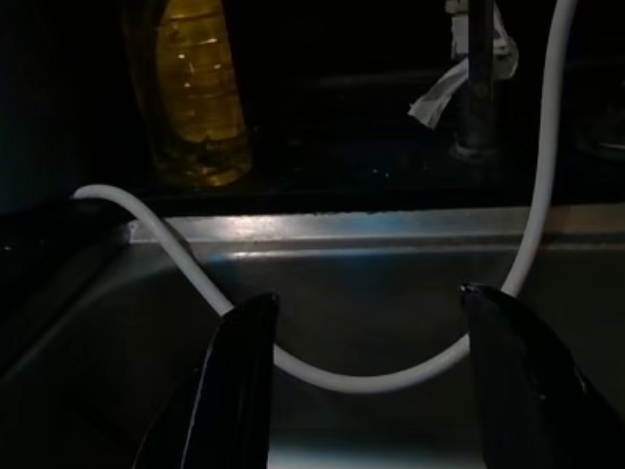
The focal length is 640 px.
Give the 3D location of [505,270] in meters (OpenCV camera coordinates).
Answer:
(0.122, 0.022, 0.403)

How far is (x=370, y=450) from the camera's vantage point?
18.33 inches

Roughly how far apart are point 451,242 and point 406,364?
94 millimetres

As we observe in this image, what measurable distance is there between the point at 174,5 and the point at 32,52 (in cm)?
10.3

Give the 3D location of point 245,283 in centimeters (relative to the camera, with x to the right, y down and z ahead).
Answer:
(-4.6, 3.3, 43.9)

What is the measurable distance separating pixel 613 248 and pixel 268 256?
0.710ft

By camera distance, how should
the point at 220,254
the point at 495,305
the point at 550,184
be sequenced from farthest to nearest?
1. the point at 220,254
2. the point at 550,184
3. the point at 495,305

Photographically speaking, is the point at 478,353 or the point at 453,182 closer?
the point at 478,353

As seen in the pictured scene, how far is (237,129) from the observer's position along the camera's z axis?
0.463m

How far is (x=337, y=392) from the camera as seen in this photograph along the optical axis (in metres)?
0.452

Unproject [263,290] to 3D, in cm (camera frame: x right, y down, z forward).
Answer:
(-3.3, 3.8, 43.9)

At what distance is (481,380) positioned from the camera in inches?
3.84

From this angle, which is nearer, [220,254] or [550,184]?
[550,184]

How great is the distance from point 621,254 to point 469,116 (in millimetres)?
125

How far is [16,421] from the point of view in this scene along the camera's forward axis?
13.73 inches

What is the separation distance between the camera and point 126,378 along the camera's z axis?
42.1 cm

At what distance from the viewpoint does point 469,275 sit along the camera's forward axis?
409mm

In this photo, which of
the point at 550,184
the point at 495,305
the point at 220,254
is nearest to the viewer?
the point at 495,305

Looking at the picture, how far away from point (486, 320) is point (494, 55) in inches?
12.00

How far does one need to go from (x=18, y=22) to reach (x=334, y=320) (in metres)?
0.290

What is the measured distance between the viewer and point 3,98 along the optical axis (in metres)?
0.425

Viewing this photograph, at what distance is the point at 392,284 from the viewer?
42.1cm
